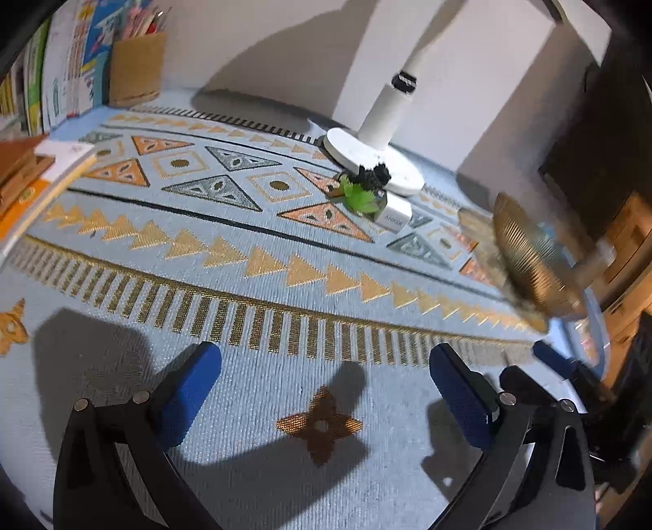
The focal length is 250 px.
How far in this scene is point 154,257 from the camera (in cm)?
12.9

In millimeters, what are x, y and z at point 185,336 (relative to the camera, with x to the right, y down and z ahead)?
(-70, 33, 111)

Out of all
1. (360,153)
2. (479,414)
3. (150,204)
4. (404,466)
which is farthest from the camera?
(360,153)

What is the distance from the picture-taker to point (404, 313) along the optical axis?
0.178 meters

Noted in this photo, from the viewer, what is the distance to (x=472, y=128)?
0.354 meters

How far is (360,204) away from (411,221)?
0.260 feet

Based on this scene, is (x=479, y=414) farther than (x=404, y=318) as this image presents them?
No

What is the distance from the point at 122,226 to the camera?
0.426ft

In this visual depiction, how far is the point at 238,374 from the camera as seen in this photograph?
0.366 ft

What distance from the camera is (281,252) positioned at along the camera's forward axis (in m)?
0.170

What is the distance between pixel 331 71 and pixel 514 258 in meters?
0.389

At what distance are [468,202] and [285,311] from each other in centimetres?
45.0

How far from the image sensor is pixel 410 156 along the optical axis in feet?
1.357

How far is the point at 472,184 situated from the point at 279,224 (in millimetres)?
464

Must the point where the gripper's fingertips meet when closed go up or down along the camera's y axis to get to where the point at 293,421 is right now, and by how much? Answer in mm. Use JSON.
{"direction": "down", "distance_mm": 38}

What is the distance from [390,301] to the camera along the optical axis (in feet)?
0.590

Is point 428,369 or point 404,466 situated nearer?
point 404,466

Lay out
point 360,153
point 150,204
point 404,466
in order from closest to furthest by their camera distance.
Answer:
point 404,466 → point 150,204 → point 360,153

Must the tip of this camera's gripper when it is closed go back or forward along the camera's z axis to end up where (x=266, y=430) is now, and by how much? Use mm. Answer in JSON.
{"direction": "back", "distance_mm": 32}

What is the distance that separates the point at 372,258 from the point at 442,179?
339 mm

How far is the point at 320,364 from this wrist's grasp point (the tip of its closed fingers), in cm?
1.6

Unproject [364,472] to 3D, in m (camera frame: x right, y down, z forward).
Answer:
(0.022, 0.104, 0.098)

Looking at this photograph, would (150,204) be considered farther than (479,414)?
Yes

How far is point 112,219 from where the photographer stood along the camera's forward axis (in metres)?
0.129

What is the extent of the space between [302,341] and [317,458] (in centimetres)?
6.5

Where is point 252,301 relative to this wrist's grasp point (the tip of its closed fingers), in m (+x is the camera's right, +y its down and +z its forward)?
(-0.040, -0.018, 0.009)

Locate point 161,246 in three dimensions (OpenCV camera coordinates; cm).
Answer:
(-10.3, -1.6, 13.5)
